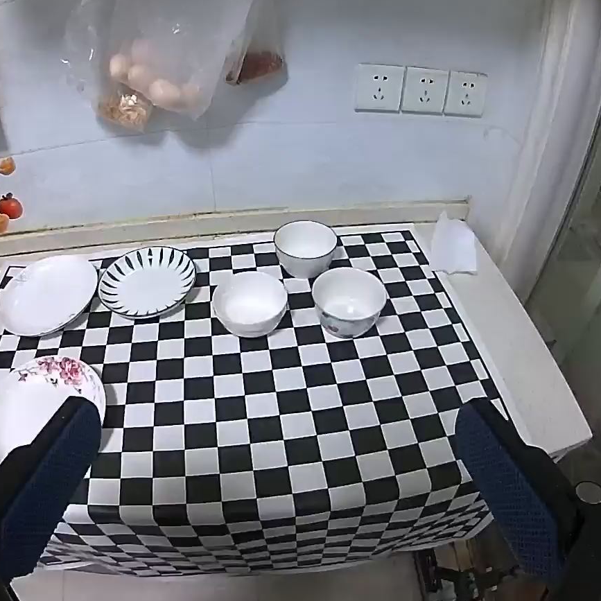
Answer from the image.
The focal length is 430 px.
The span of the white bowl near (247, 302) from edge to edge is 11.6 cm.
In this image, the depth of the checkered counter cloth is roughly 51.9 cm.
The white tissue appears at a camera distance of 78.2 cm.
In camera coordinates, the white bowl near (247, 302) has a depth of 68.5 cm.
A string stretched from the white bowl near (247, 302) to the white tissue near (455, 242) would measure 41.8 cm.
